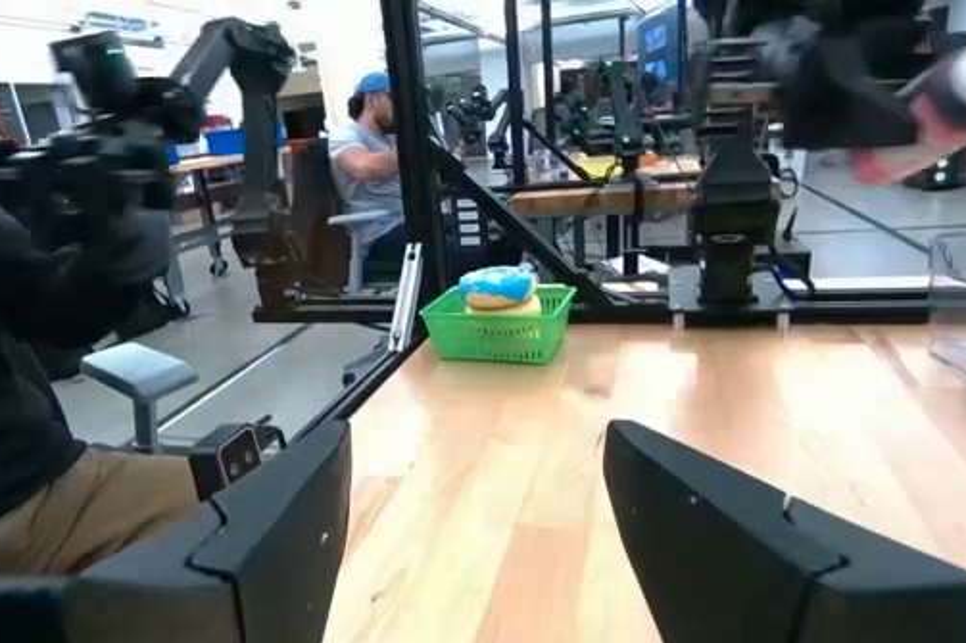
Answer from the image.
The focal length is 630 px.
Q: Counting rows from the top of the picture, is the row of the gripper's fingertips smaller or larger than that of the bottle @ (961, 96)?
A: larger
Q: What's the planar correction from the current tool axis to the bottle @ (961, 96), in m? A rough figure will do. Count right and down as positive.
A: (+0.24, -0.06)
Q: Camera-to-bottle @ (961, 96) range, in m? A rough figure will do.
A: 0.29
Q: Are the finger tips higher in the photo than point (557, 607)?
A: yes
